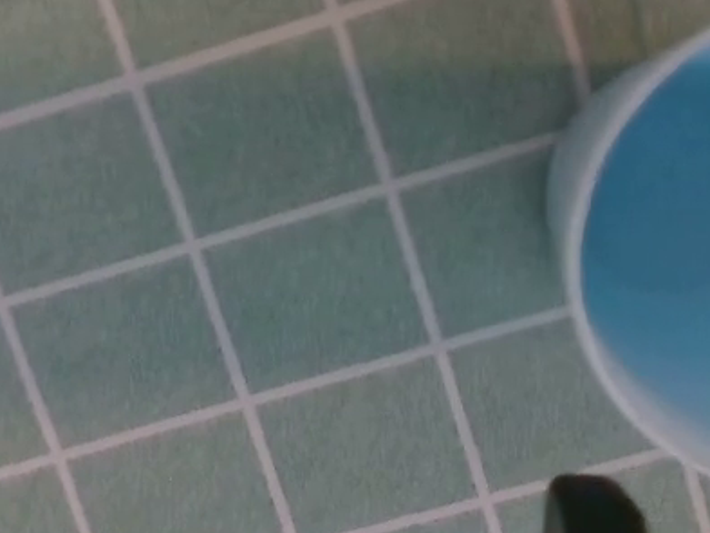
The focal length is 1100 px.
Measured from the camera, the spot at pixel x=627, y=248 is 25.5 cm away.
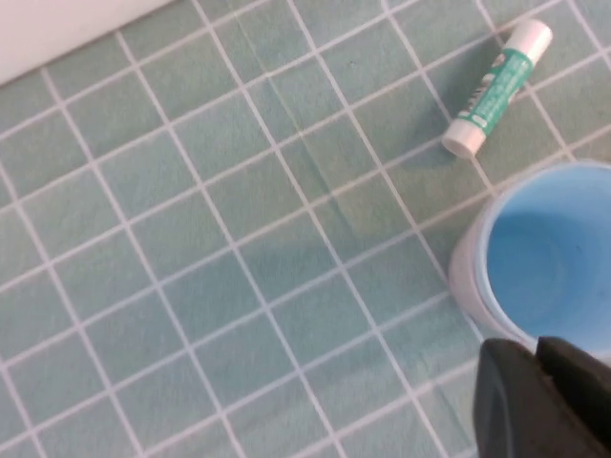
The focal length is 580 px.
Measured from the camera, the spot at pixel x=486, y=98 is 31.7 cm away.
